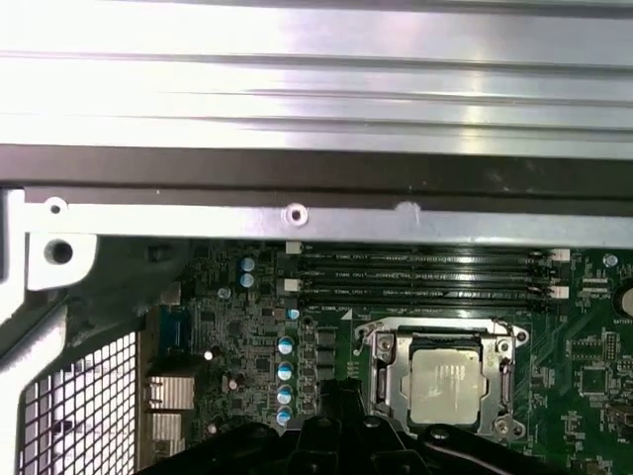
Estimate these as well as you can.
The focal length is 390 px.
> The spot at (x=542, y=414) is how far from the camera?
about 233 mm
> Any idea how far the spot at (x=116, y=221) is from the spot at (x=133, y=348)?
about 134 mm
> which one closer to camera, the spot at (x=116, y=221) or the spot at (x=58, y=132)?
the spot at (x=116, y=221)
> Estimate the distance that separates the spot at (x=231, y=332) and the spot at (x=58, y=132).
about 168 mm
